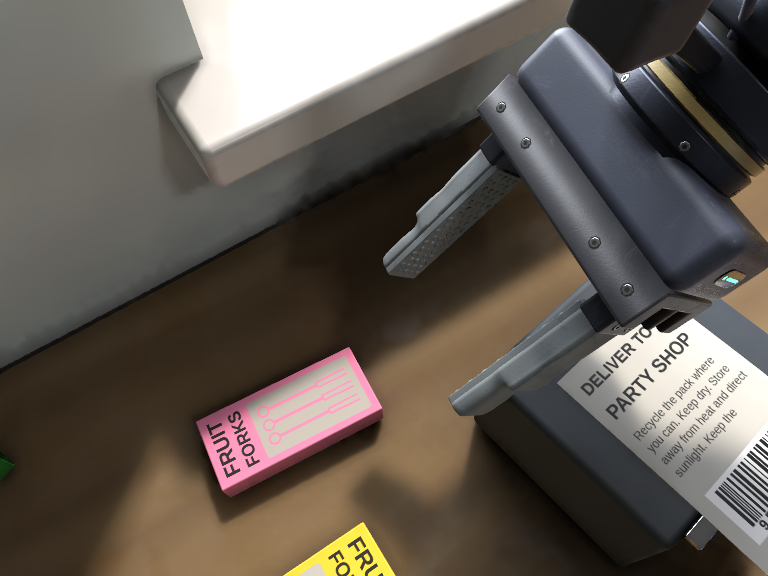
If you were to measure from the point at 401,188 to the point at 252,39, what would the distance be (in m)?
0.16

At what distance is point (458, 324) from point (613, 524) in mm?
151

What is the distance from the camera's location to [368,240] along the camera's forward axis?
44.3cm

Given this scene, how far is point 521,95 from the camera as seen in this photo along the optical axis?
0.831ft

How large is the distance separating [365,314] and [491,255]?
95 mm

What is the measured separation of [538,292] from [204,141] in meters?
0.23

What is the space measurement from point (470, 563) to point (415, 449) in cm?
6.7

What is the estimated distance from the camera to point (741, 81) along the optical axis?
19.2 centimetres

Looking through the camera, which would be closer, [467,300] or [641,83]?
[641,83]

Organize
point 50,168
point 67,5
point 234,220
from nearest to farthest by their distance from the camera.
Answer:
point 67,5 < point 50,168 < point 234,220

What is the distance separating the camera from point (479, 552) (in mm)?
343

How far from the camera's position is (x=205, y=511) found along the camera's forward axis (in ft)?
1.18

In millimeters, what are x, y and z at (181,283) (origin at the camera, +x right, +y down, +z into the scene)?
(-136, -3, 432)

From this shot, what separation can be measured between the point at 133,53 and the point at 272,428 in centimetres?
20.8

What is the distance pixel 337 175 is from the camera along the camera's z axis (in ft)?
1.55

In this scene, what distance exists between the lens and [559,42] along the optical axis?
0.24m

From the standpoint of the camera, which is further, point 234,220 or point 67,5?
point 234,220

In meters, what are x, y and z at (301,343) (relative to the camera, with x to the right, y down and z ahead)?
(-0.052, 0.035, 0.407)

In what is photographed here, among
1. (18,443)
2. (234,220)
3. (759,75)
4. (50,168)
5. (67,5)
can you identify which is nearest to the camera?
(759,75)

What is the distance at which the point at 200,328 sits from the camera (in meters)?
0.41

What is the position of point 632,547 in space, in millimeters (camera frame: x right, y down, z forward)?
(117, 122, 302)

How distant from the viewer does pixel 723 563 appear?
336 mm

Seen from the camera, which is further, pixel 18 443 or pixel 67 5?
pixel 18 443
